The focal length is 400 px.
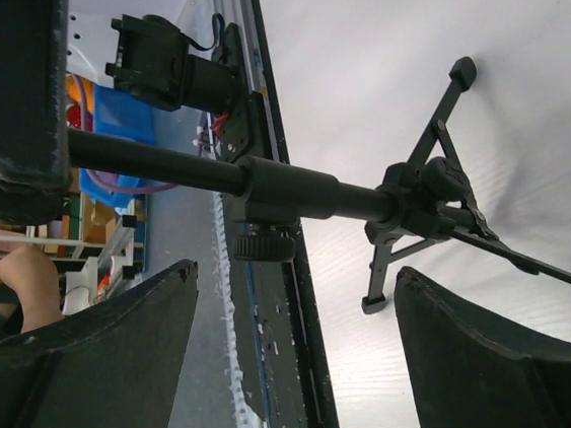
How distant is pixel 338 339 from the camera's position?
0.32 meters

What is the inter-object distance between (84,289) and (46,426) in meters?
1.12

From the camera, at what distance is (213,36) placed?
0.60 m

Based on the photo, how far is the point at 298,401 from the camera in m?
0.35

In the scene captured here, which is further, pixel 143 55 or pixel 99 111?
pixel 99 111

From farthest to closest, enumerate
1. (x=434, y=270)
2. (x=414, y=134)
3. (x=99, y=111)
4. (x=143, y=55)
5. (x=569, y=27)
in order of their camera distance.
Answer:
(x=99, y=111) > (x=143, y=55) > (x=414, y=134) > (x=434, y=270) > (x=569, y=27)

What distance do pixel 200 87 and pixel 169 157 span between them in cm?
39.0

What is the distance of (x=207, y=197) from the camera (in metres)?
0.56

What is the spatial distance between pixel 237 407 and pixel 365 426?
0.630 ft

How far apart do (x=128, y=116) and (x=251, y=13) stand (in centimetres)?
38.7

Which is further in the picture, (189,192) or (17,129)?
(189,192)

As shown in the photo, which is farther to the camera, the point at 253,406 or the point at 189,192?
the point at 189,192

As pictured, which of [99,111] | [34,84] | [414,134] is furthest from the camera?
[99,111]

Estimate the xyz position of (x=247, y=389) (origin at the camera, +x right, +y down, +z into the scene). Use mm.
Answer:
(-39, 185, 414)

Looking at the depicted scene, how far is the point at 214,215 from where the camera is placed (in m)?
0.54

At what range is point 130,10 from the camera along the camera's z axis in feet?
2.39

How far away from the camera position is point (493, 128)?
230 millimetres

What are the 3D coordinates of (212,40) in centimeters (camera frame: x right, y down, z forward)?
(-10.9, -26.1, 60.5)

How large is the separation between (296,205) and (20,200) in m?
0.08

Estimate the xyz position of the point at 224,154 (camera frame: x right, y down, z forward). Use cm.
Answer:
(-7.7, -7.5, 51.2)

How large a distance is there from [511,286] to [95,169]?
0.687 ft

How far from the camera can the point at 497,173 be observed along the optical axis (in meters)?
0.23

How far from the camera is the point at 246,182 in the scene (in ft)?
0.44
